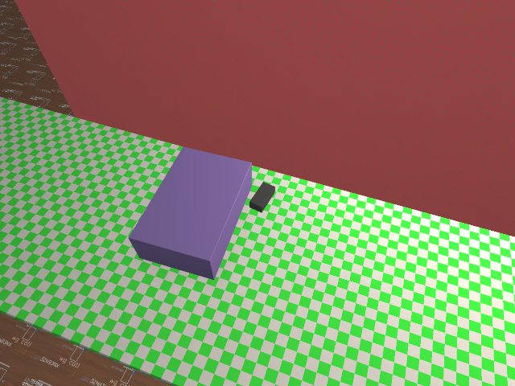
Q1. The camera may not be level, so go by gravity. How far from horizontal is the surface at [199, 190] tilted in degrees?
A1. 0

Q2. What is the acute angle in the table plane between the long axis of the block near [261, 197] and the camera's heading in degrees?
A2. 28

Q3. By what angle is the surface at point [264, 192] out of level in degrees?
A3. 1

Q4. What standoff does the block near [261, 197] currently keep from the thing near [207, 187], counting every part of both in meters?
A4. 0.014

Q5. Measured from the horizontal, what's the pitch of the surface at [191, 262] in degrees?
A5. 90

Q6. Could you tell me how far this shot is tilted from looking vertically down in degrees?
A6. 37

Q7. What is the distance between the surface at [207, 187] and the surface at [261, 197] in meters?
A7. 0.133

